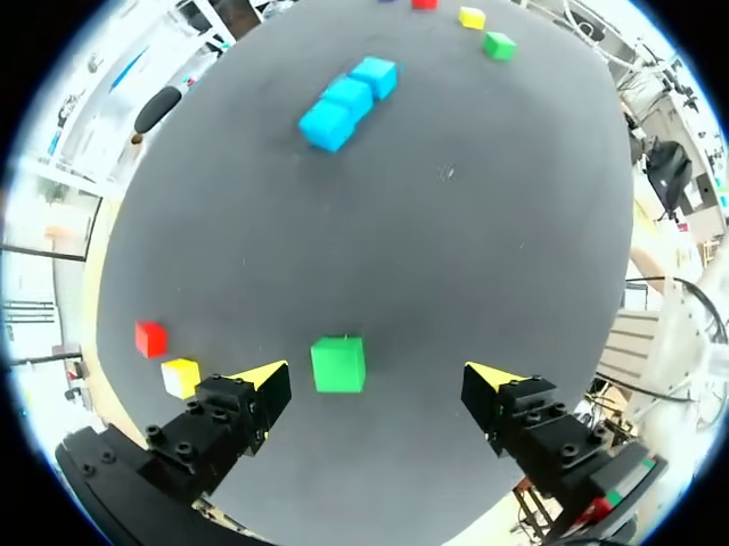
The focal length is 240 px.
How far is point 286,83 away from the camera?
19.2cm

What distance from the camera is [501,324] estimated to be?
160 millimetres

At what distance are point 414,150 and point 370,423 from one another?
0.221m

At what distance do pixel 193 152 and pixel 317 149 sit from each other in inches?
6.82

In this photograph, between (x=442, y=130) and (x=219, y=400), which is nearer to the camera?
(x=219, y=400)

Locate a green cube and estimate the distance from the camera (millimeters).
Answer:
(338,364), 140 millimeters

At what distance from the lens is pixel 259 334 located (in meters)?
0.173

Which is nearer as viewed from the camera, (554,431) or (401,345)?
(554,431)

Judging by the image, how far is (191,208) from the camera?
0.187 m

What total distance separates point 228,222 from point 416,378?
0.671 feet

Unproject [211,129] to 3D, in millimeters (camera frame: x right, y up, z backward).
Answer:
(-198, 180, -196)

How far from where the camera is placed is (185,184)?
0.191m

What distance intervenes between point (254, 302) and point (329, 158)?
0.436ft

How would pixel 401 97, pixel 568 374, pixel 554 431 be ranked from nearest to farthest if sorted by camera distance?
pixel 554 431 → pixel 568 374 → pixel 401 97

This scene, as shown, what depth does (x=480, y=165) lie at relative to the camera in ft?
0.554

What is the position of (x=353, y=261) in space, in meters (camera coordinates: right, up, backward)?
(-0.016, 0.012, -0.172)

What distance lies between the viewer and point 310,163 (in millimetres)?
181

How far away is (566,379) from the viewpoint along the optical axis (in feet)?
0.493
